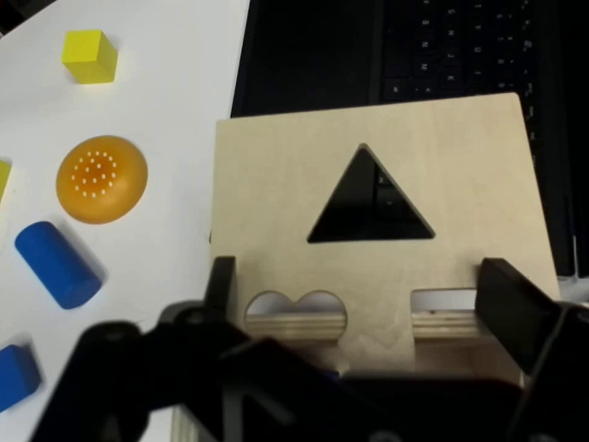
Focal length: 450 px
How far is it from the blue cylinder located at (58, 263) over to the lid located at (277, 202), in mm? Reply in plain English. That's roughly 195 mm.
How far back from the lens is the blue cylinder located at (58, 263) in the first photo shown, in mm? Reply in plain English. Depth: 303 mm.
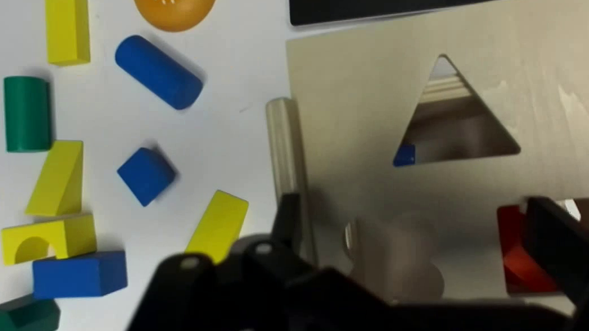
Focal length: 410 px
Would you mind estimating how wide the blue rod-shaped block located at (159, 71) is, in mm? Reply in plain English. 29 mm or so.
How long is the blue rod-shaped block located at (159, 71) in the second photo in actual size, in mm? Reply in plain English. Best guess, 68 mm.
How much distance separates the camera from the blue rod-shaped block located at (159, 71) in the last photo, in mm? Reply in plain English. About 304 mm.
